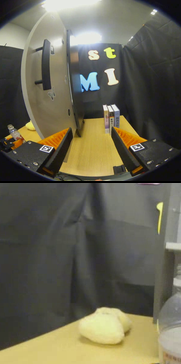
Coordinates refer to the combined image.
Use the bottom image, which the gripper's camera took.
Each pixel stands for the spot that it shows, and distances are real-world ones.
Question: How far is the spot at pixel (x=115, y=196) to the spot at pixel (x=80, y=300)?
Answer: Straight line: 79.7 centimeters.

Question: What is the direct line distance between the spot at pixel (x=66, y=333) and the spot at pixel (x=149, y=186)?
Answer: Around 113.1 centimeters.

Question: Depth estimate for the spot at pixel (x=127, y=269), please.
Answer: It's 111.6 centimeters away.

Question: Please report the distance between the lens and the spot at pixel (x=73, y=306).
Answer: I'd say 125.8 centimeters.

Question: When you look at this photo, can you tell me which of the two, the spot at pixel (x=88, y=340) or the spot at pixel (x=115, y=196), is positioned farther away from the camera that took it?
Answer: The spot at pixel (x=115, y=196) lies farther out.

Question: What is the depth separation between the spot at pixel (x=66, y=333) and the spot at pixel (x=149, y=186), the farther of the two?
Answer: 47.7 centimeters farther.

